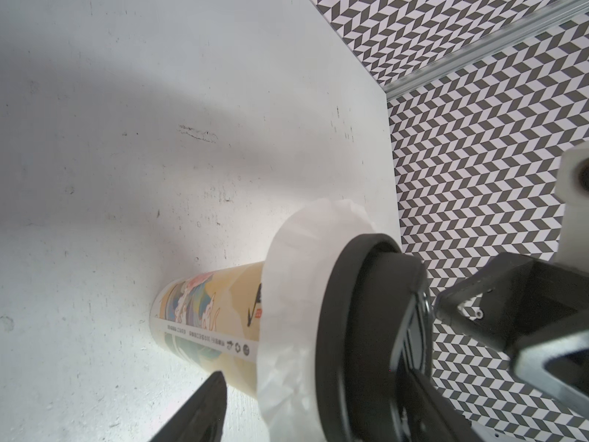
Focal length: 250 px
estimated 3D distance, pixel (16, 96) to pixel (60, 68) = 3.4 centimeters.
pixel (159, 95) camera distance = 22.6 centimeters.
distance pixel (507, 21) to pixel (343, 314) = 81.5 centimeters.
farther of pixel (145, 51) and pixel (16, 128) = Pixel (145, 51).
pixel (507, 21) distance from lens = 57.8 centimeters.
pixel (343, 314) vs pixel (16, 96) nearer = Pixel (343, 314).
pixel (60, 68) z distance from camera = 17.3 centimeters.
